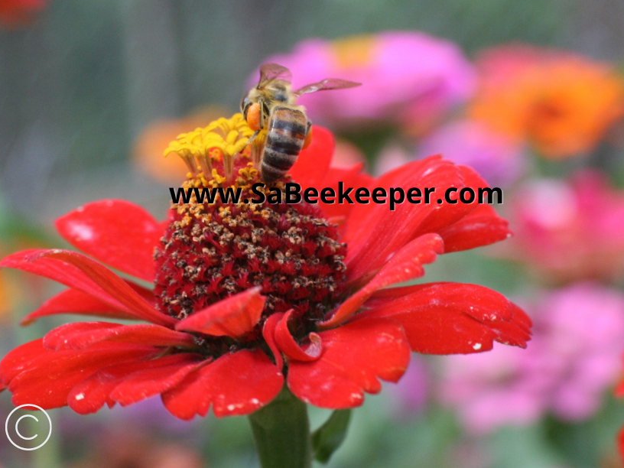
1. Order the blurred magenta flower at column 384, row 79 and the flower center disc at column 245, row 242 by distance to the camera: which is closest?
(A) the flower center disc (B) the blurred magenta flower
A
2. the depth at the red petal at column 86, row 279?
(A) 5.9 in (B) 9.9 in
A
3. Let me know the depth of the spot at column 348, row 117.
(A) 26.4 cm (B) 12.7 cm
A
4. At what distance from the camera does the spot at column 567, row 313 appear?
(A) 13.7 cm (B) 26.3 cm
B
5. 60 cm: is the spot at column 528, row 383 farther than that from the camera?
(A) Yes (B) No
B
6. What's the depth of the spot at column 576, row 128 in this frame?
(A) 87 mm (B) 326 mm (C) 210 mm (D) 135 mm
B
